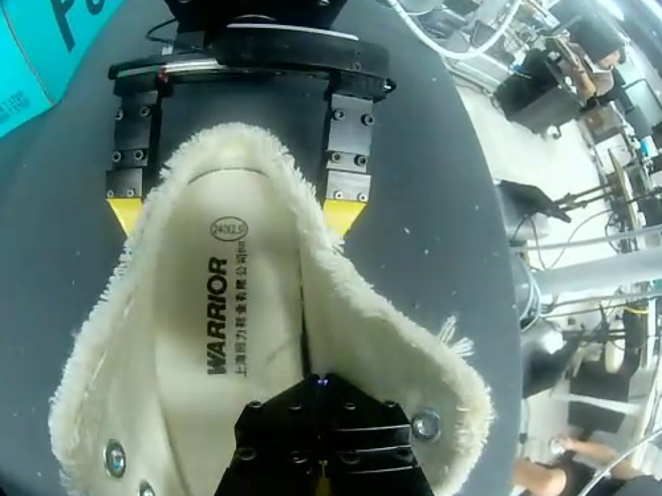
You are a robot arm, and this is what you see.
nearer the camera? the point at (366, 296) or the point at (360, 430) point at (360, 430)
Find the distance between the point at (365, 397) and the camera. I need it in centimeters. 8.3
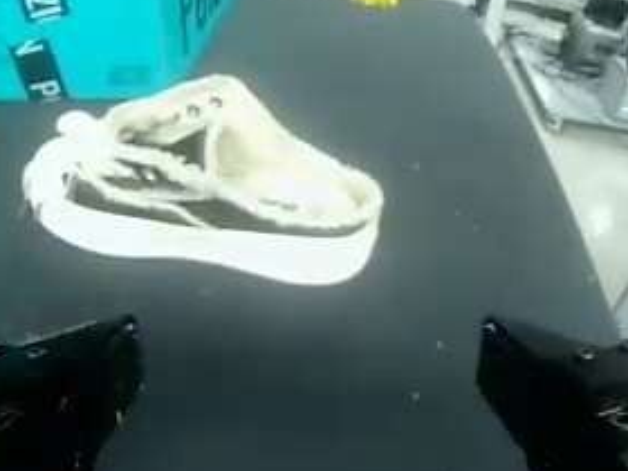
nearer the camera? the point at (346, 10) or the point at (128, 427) point at (128, 427)
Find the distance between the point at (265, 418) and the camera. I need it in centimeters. 25.0
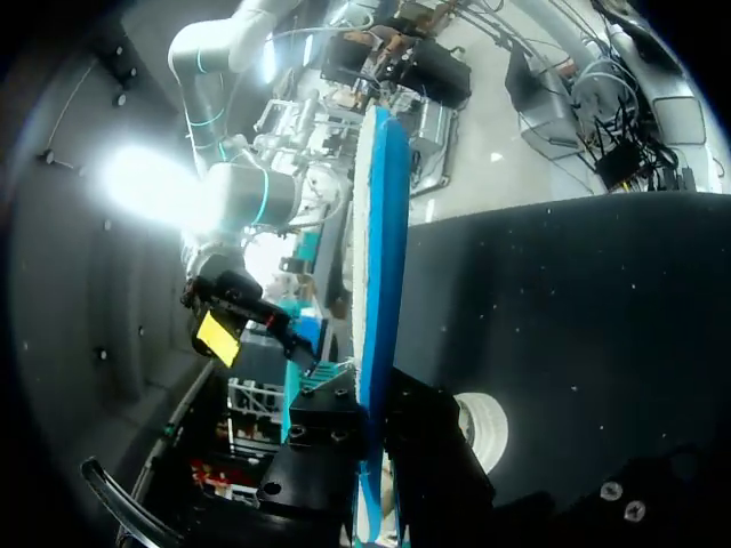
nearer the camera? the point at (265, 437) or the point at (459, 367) point at (459, 367)
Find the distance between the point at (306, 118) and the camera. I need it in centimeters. 141.8
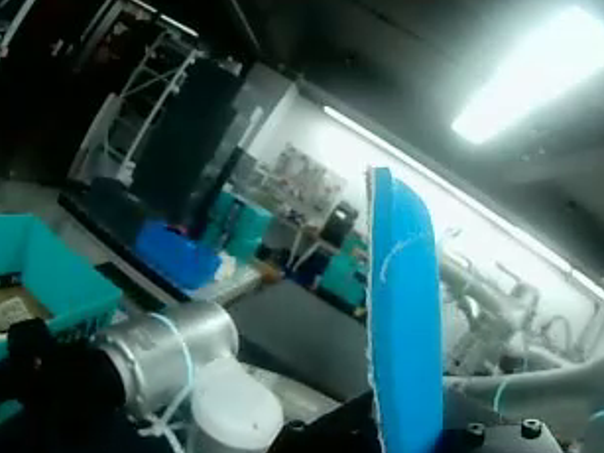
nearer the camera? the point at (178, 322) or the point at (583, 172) point at (178, 322)
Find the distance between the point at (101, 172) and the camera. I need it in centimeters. 376.6
